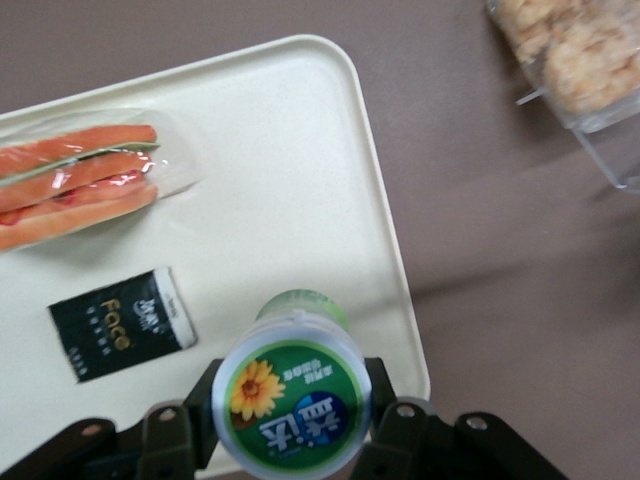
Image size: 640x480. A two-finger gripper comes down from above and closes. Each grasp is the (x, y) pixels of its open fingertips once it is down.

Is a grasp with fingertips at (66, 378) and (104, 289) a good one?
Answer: No

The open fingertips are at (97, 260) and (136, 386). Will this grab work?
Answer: No

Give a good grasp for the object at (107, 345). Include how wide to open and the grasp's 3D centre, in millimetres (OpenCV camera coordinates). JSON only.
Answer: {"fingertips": [[121, 380], [169, 261]], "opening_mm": 90, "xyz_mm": [-121, 55, 258]}

